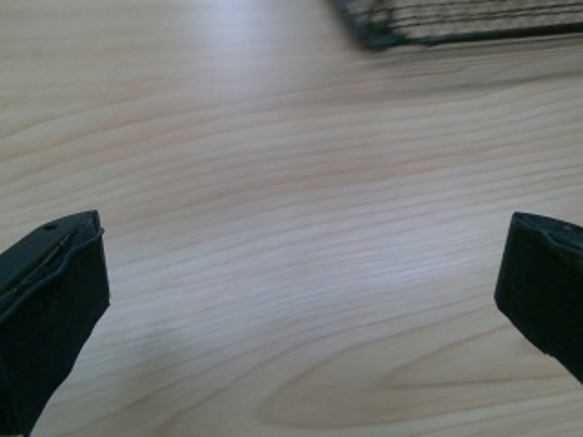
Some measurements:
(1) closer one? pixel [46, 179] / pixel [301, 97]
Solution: Pixel [46, 179].
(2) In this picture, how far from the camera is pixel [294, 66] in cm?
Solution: 18.9cm.
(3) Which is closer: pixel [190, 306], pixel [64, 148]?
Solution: Pixel [190, 306].
